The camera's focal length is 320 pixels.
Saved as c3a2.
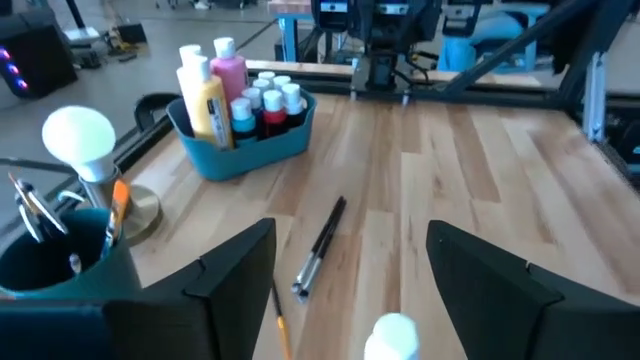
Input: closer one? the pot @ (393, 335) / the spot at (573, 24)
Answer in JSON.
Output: {"result": "pot @ (393, 335)"}
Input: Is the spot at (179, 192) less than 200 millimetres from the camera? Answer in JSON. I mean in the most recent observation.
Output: {"result": false}
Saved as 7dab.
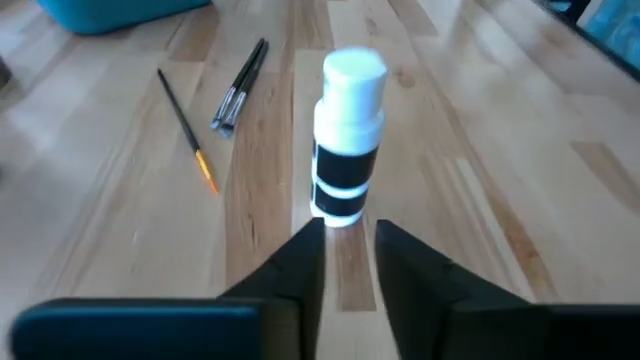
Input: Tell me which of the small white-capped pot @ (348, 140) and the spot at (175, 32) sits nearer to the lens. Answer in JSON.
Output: {"result": "small white-capped pot @ (348, 140)"}
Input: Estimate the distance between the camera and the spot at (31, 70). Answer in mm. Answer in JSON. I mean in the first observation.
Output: {"result_mm": 2666}
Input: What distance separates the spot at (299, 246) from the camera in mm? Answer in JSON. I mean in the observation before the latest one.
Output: {"result_mm": 374}
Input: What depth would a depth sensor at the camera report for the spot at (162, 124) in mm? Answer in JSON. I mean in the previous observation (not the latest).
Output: {"result_mm": 575}
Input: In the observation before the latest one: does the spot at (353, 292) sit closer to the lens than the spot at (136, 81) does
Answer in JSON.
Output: {"result": true}
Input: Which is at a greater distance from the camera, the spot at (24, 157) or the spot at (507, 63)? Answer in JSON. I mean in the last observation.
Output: {"result": "spot at (507, 63)"}
